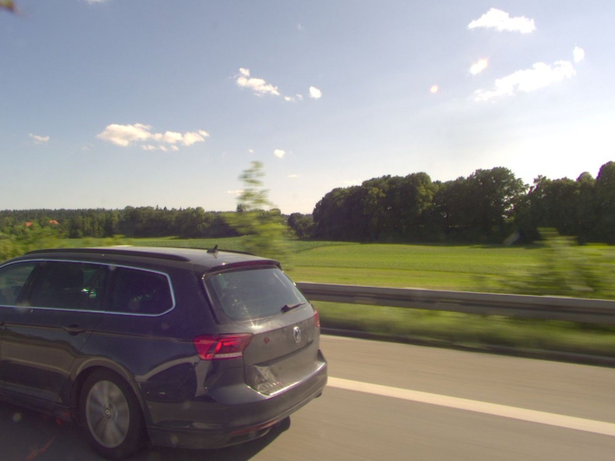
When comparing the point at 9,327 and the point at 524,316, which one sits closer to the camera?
the point at 9,327

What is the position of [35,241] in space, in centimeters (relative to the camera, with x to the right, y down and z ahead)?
(-1140, 45, 1844)

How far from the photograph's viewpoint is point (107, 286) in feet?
11.0

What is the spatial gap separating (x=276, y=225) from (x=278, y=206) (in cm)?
123

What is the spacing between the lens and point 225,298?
2828 mm

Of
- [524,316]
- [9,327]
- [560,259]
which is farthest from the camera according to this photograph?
[560,259]

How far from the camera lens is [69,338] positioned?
3.16m

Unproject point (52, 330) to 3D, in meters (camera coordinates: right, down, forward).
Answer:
(-1.91, 0.72, 3.29)

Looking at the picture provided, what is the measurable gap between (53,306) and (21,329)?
0.49 meters

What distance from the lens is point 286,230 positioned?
13.1m

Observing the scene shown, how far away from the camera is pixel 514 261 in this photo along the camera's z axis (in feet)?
34.3

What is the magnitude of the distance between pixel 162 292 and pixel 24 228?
18.2 meters

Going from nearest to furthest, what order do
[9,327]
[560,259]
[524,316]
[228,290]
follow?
[228,290], [9,327], [524,316], [560,259]

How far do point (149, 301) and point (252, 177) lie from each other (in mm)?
10845

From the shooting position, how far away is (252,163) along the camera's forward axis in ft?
44.0

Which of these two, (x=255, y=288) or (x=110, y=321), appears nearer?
(x=255, y=288)

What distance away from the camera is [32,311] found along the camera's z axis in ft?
11.9

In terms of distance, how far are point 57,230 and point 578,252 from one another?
59.6 feet

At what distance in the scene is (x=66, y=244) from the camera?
16.8 m

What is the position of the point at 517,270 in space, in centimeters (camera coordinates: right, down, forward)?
(435, 81, 1037)

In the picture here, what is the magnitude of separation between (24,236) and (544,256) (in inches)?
709

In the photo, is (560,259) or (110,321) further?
(560,259)

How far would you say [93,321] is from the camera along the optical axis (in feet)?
10.5
